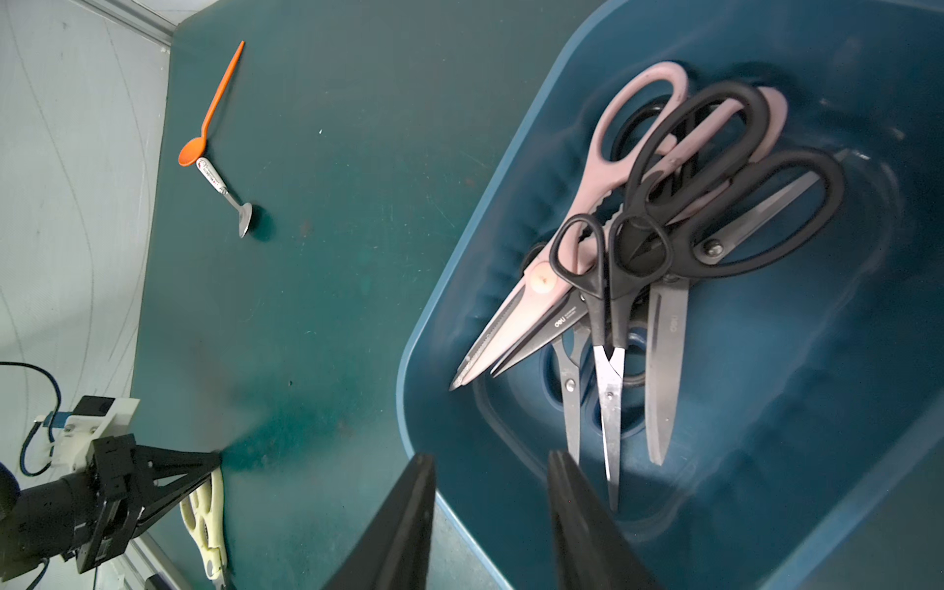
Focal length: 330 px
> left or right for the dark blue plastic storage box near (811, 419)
right
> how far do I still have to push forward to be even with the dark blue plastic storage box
about 3.8 centimetres
